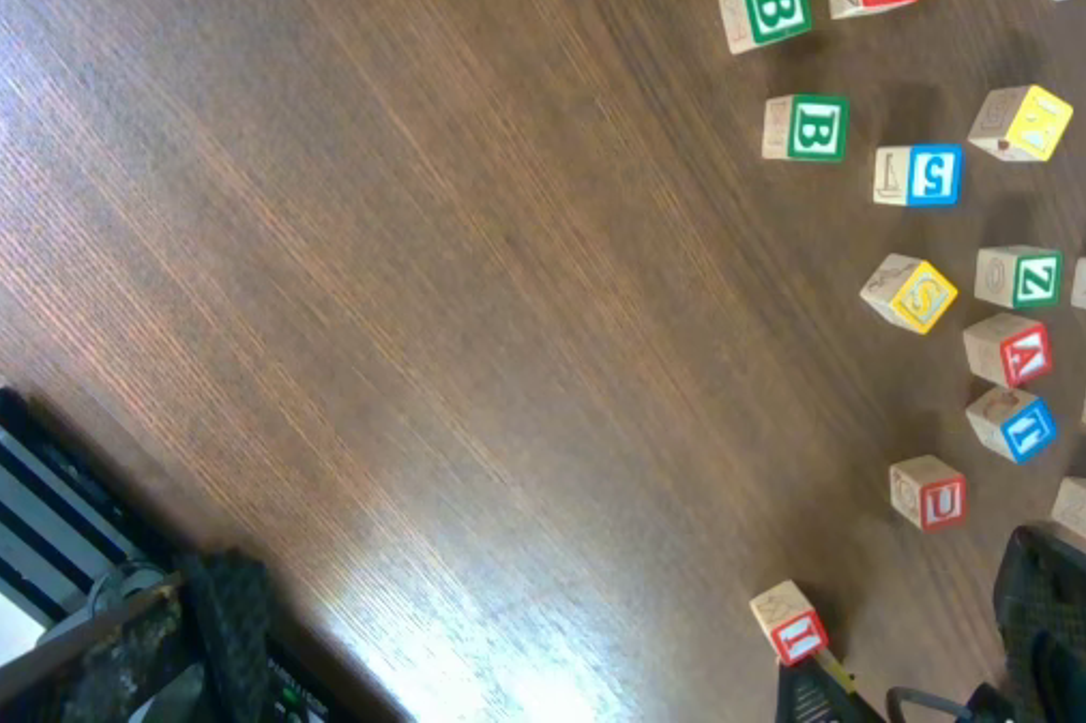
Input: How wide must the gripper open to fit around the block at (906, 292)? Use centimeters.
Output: 4.0 cm.
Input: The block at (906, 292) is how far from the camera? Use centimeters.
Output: 37.0 cm.
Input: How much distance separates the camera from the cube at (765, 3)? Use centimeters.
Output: 31.9 cm.
